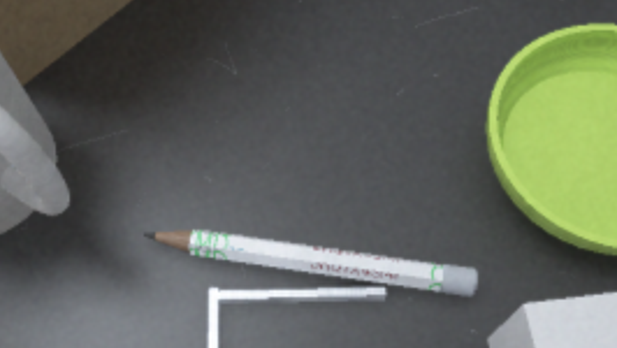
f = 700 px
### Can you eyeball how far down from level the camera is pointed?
63 degrees

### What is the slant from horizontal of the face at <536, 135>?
0 degrees

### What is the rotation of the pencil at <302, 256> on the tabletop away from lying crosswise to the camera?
8 degrees

